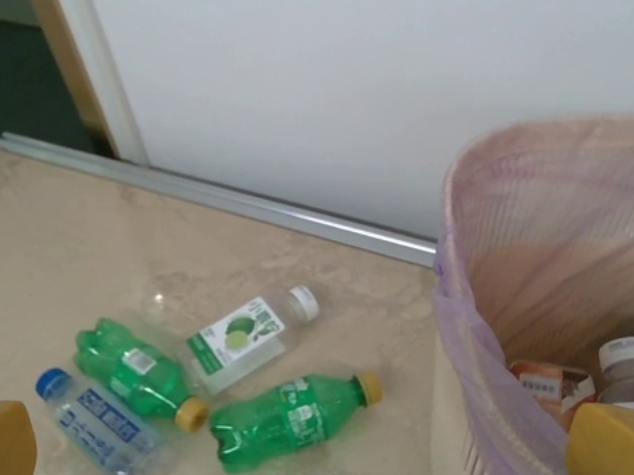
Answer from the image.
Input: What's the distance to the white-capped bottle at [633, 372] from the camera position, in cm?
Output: 37.2 centimeters
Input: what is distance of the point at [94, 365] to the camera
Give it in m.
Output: 0.515 meters
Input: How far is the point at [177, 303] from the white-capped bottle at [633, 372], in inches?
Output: 18.2 inches
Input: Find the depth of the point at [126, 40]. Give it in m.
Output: 0.732 meters
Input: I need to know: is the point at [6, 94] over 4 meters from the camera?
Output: no
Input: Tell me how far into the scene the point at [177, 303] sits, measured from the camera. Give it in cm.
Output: 62.7 centimeters
